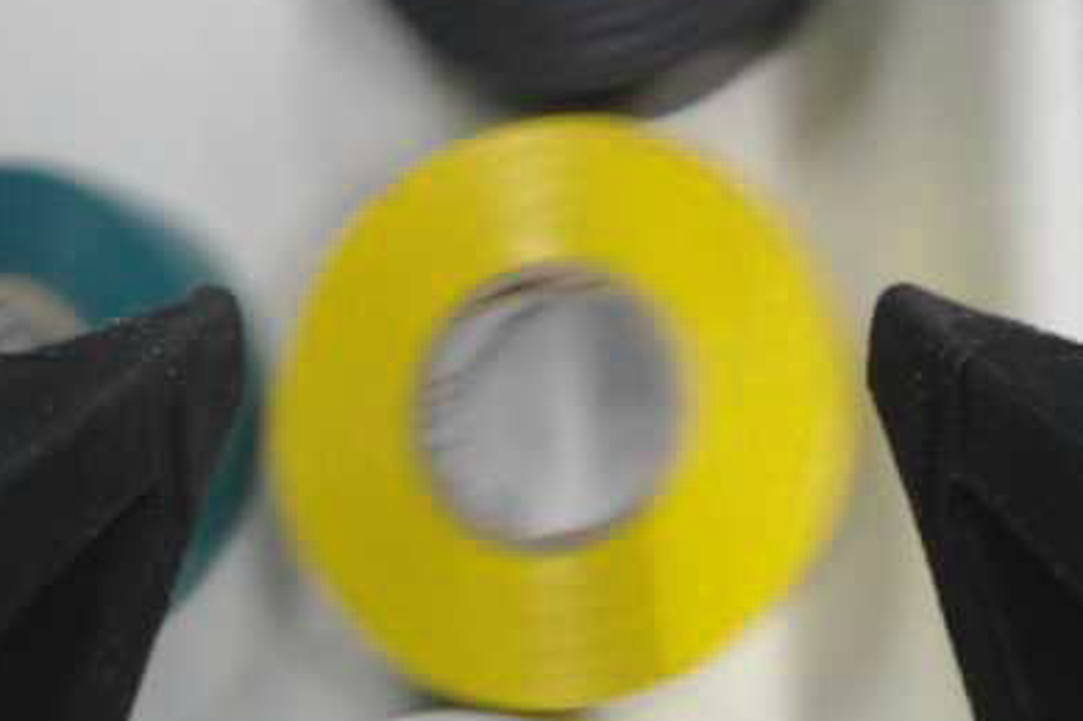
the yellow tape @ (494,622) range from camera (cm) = 21.6
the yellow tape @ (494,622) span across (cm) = 7.2
